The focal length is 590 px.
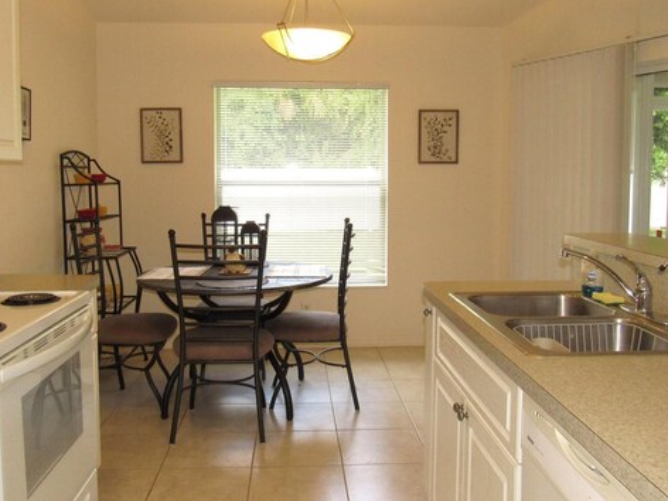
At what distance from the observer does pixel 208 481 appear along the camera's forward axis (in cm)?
262

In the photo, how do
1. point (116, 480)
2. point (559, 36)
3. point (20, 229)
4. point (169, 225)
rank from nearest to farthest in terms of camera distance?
point (116, 480), point (20, 229), point (559, 36), point (169, 225)

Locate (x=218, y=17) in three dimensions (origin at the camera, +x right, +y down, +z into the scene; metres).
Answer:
(-0.85, -1.72, 4.27)

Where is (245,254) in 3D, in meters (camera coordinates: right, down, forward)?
(-0.62, 0.02, 4.15)

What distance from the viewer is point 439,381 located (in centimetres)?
209

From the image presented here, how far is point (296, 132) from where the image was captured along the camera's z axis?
14.9 feet

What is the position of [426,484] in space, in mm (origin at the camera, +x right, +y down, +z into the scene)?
(352, 887, 2301)

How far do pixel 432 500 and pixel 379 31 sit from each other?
3.42 m

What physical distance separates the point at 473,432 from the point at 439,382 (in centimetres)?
41

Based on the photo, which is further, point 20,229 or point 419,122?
point 419,122

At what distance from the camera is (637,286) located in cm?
192

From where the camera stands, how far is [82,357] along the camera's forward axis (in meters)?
2.05

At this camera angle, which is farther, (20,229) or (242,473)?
(20,229)

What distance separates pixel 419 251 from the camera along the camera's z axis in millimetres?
4690

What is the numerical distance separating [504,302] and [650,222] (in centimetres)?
178

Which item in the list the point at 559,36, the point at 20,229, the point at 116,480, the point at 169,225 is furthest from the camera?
the point at 169,225

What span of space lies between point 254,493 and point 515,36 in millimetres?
3568

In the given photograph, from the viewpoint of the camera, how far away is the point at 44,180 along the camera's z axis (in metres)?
3.47

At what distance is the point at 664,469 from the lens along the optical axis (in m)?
0.90

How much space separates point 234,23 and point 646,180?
3026mm

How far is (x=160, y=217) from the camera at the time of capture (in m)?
4.51

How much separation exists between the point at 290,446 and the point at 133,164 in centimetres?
256

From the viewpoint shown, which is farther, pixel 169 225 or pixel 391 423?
pixel 169 225
